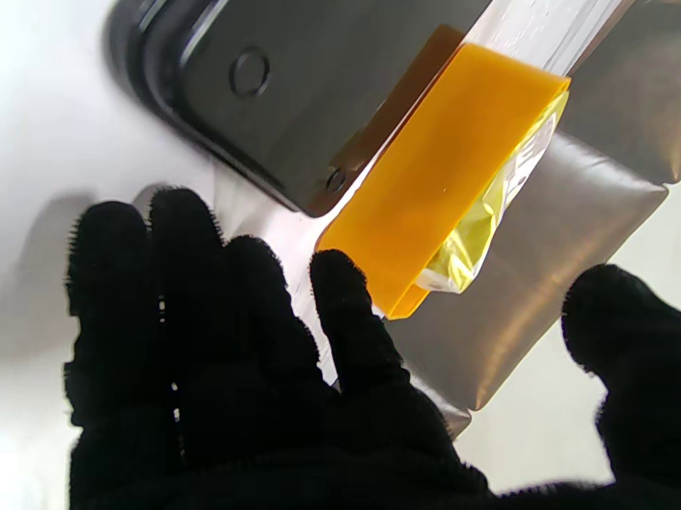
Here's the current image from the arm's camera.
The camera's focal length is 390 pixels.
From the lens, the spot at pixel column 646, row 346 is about 3.1 inches away.
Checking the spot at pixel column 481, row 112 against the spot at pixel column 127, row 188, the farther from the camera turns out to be the spot at pixel column 481, row 112.
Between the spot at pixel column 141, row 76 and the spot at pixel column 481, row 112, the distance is 7.1 inches.
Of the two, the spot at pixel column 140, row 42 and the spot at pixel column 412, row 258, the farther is the spot at pixel column 412, row 258.
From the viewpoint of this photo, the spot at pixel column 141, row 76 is 3.3 inches away.
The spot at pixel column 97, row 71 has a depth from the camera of 3.3 inches.
